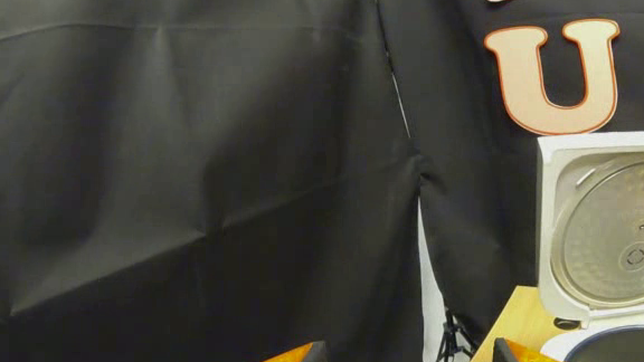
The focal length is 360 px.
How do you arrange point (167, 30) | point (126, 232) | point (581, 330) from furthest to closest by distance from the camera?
point (167, 30) > point (126, 232) > point (581, 330)

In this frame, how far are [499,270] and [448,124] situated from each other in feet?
1.732

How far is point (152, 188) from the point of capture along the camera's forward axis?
1.637 feet

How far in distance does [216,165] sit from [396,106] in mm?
621

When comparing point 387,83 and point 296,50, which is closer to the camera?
point 296,50

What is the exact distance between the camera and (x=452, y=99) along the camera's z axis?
0.933 m

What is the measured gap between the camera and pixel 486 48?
81.6 cm

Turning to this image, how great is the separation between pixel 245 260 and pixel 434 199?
643 mm

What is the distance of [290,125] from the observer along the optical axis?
2.326 feet

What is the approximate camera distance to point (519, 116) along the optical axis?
790 millimetres

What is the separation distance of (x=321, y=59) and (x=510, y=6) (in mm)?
507

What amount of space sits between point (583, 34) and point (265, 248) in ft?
2.837

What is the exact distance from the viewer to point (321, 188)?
2.533 ft

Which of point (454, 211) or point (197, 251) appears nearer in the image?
point (197, 251)

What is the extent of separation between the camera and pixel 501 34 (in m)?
0.763

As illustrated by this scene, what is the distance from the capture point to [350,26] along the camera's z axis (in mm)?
887

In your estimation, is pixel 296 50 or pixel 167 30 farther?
pixel 296 50

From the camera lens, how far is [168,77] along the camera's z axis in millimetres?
530

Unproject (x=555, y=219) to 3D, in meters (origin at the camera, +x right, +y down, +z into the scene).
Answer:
(0.226, 0.041, 0.294)

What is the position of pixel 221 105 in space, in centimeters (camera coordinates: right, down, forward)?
(-17.7, -14.7, 59.5)

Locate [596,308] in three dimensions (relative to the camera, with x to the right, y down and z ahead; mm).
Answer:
(320, 174, 307)

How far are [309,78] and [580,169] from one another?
1.971ft

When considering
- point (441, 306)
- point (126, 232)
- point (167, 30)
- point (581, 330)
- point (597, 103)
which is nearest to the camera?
point (581, 330)
